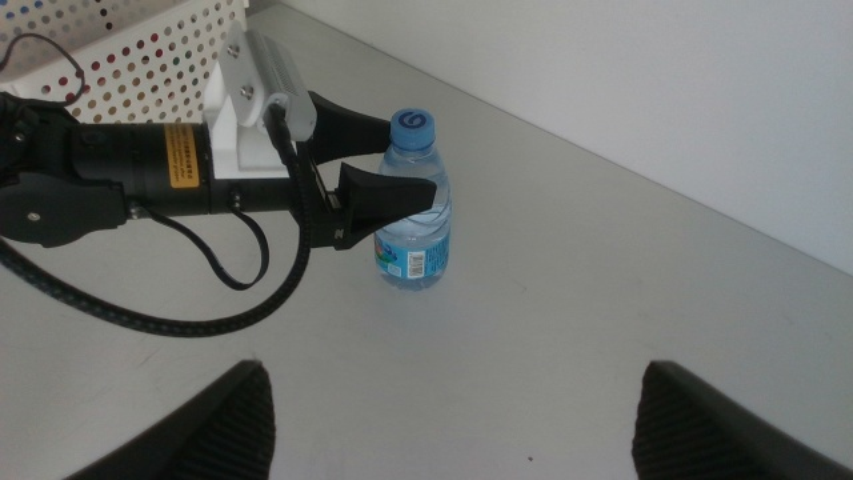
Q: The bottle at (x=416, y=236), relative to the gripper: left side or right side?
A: left
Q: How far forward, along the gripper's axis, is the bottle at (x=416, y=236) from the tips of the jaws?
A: about 33.8 cm
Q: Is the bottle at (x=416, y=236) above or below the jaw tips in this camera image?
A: above
